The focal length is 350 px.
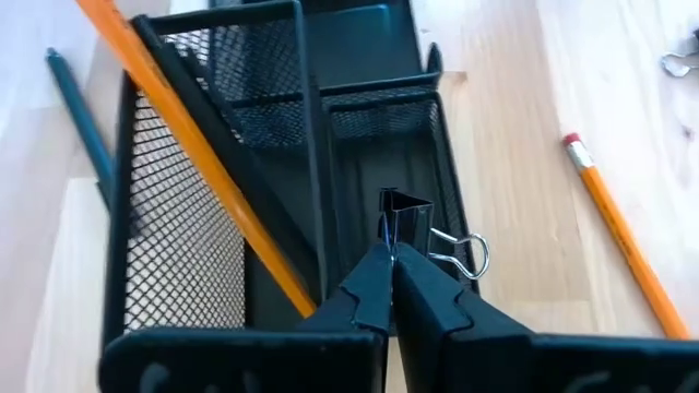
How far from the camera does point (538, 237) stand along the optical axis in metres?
0.181

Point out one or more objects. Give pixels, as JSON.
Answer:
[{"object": "binder clip", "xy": [421, 223]}]

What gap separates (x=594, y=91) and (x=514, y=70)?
0.151ft

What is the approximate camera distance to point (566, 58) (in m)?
0.209

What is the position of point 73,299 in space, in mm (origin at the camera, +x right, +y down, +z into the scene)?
(-148, 53, 186)

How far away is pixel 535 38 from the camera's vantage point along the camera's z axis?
215 mm

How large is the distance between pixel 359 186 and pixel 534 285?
10.1cm

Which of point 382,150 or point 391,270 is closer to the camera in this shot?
point 391,270

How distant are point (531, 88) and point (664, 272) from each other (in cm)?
11.6

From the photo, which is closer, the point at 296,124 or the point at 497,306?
the point at 497,306

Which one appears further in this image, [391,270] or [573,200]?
[573,200]

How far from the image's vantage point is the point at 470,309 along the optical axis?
6.6cm

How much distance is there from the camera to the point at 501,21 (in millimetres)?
219

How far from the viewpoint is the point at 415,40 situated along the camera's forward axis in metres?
0.219

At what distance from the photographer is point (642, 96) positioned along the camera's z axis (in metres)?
0.199

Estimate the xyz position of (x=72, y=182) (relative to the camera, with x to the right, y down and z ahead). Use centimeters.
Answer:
(-16.5, -1.0, 20.6)

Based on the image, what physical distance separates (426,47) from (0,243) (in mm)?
272

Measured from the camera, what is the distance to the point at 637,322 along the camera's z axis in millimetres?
166
